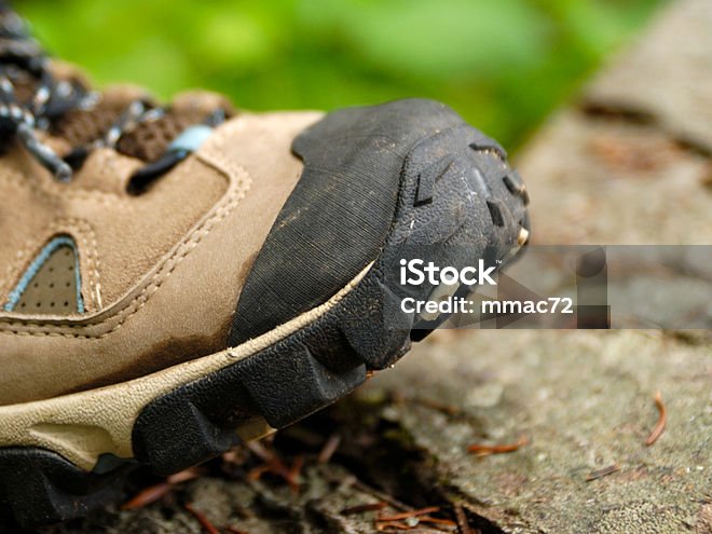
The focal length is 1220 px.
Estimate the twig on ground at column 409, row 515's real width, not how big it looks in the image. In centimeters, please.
0.2 centimeters
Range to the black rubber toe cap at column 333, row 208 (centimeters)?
29.0 centimeters
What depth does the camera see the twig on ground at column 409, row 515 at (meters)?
0.318 meters
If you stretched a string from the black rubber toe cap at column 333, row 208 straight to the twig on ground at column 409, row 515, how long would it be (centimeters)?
8.8 centimeters
